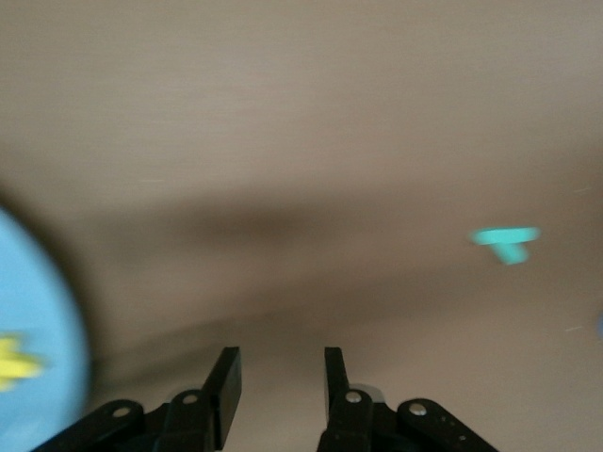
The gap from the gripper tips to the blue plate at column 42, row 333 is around 114 millimeters.
